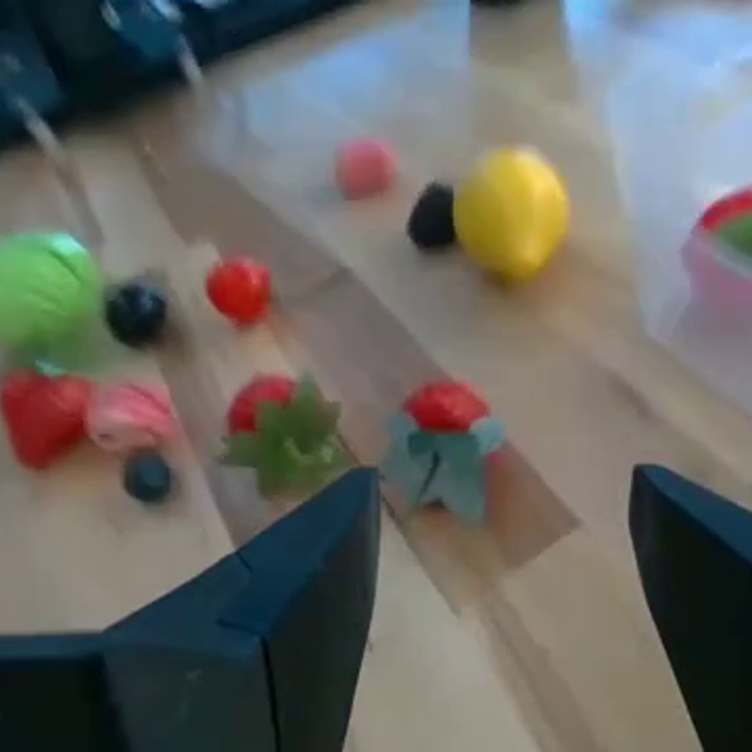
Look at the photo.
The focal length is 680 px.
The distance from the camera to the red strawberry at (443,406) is 7.4in.
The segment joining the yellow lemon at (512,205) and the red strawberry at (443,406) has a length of 3.5in.
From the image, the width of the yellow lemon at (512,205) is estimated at 1.7in.
